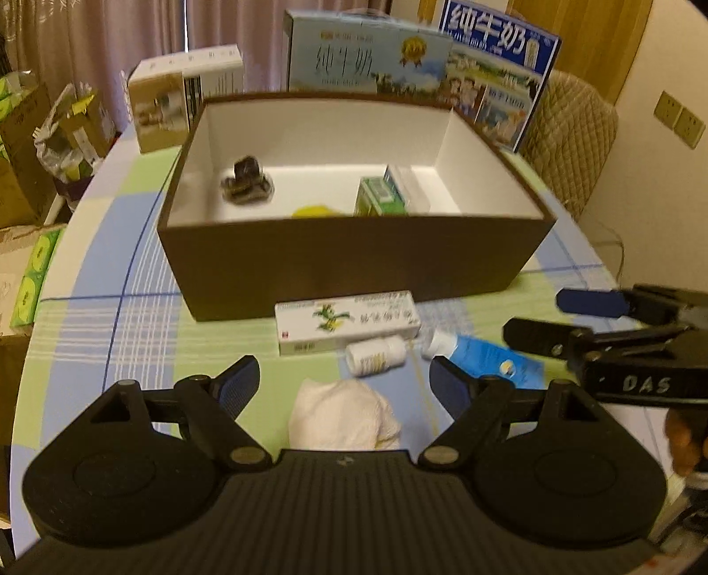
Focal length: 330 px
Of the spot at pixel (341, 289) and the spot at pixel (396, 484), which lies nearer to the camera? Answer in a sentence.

Of the two, the spot at pixel (341, 289) and the spot at pixel (396, 484), the one nearest the camera is the spot at pixel (396, 484).

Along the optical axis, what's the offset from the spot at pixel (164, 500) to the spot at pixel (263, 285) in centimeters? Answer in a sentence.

Taking the spot at pixel (164, 500) as the reference, the spot at pixel (263, 285) is farther away by 22.1cm.

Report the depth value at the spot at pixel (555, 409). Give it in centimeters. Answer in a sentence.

The spot at pixel (555, 409) is at a depth of 7.0cm.

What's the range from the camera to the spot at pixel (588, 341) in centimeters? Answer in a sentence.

The estimated depth of the spot at pixel (588, 341) from the camera is 11.7cm.

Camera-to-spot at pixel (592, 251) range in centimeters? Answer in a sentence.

The camera sees the spot at pixel (592, 251) at a depth of 44.0cm.

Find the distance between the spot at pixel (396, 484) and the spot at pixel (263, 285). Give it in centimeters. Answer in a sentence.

The straight-line distance between the spot at pixel (396, 484) and the spot at pixel (263, 285) is 22.7cm.

